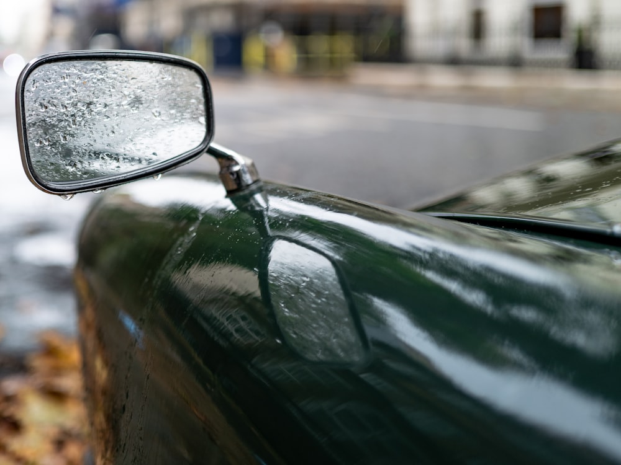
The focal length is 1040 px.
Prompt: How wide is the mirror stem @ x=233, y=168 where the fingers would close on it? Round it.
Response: About 3 cm across.

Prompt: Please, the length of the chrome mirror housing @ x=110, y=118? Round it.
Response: It measures roughly 15 cm.

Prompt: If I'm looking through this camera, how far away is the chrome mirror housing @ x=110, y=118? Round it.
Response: I'd say 78 cm.

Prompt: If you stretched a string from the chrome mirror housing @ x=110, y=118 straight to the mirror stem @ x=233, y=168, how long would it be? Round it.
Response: Straight line: 10 cm.

